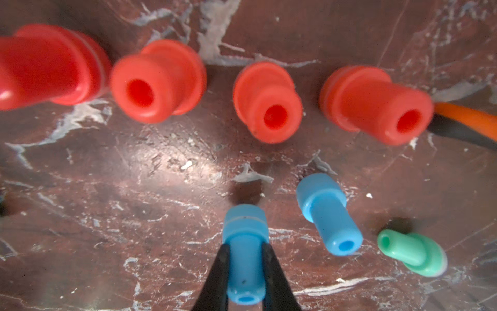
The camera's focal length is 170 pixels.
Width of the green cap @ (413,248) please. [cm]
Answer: I'd put it at 2.5 centimetres.
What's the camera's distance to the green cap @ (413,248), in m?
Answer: The depth is 0.125 metres.
